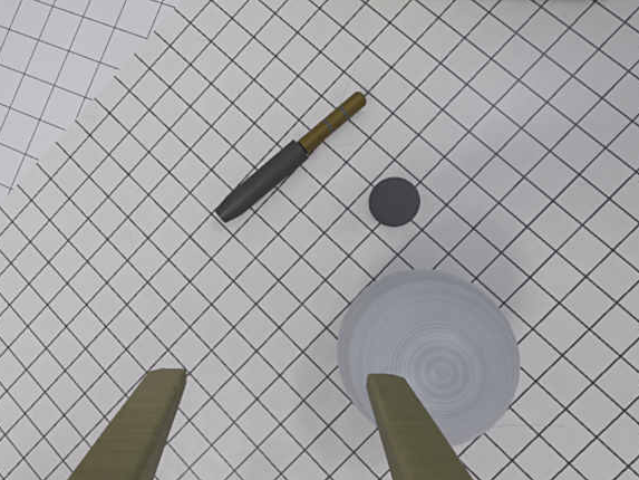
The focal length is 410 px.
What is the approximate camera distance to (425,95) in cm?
16.0

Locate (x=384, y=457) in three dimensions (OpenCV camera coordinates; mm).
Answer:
(23, 78, 148)

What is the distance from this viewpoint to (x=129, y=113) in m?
0.166

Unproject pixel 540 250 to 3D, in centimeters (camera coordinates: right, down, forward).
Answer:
(7.7, 0.4, 15.2)

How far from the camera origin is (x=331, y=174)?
0.159 m

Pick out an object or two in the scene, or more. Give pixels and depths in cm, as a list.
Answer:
- coin (394, 201): 15.4 cm
- plug (287, 161): 15.1 cm
- ball (433, 348): 10.2 cm

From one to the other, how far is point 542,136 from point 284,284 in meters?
0.107

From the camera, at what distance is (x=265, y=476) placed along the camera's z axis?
150mm

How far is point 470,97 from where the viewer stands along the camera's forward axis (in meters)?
0.158

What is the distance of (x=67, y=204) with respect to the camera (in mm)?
164

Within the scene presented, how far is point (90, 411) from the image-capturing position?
15.6cm

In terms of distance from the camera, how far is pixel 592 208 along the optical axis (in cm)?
15.3

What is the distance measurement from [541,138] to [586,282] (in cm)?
5.3

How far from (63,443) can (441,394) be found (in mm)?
151

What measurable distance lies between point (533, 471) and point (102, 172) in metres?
0.198
